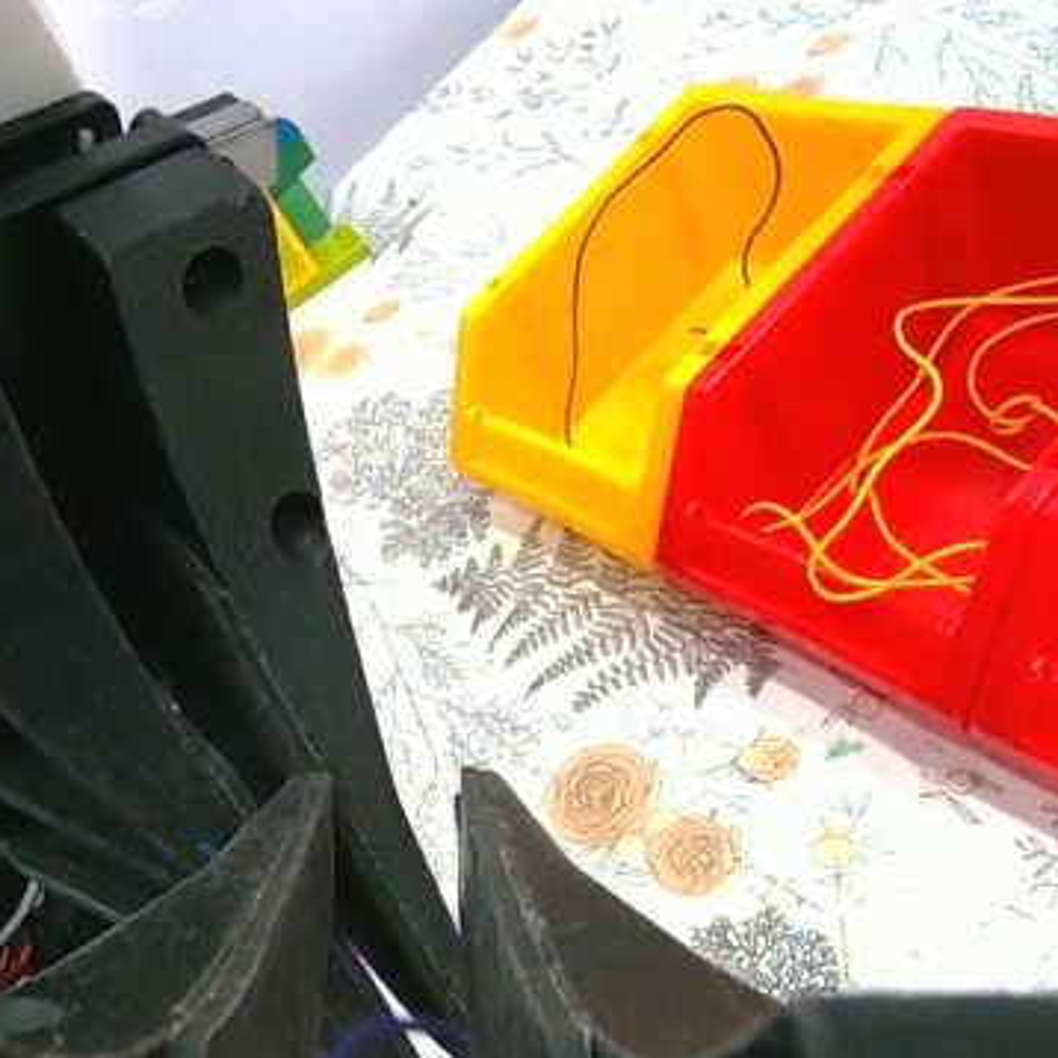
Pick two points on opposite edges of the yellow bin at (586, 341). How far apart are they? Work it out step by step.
Physical size ≈ 18.2 cm
Edges: (519, 498), (781, 94)
Apparent size = √((781 − 519)² + (498 − 94)²) = 482 px
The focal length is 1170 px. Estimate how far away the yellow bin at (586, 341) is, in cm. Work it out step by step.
Depth = focal length × physical size ÷ apparent size = 1170 × 18.2 ÷ 482 = 44.2 cm
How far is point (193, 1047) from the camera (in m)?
0.067
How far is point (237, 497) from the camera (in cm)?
14.2
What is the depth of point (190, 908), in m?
0.096
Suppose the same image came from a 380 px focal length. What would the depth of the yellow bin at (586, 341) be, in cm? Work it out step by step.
Depth = focal length × physical size ÷ apparent size = 380 × 18.2 ÷ 482 = 14.3 cm
